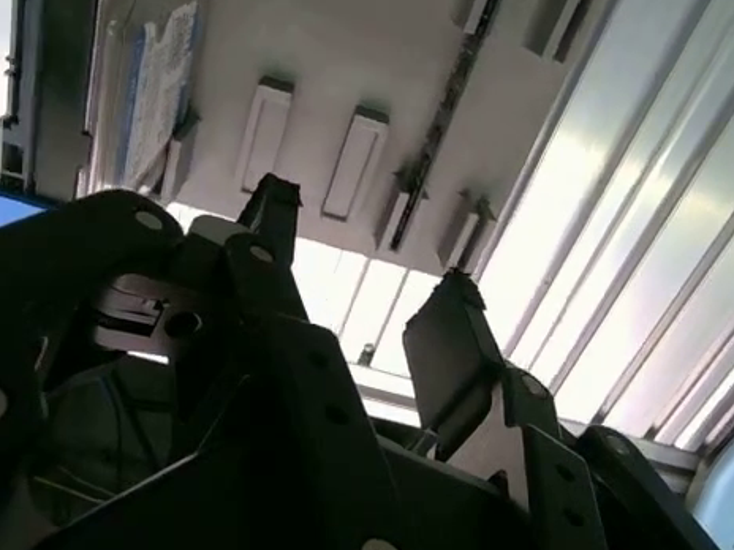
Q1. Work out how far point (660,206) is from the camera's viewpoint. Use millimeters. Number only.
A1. 340

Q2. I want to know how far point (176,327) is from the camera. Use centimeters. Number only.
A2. 10.4

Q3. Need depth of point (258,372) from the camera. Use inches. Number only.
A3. 3.4

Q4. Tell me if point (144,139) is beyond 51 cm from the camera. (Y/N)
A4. N

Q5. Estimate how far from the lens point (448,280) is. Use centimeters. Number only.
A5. 15.3

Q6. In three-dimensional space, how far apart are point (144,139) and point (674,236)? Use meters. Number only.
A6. 0.277

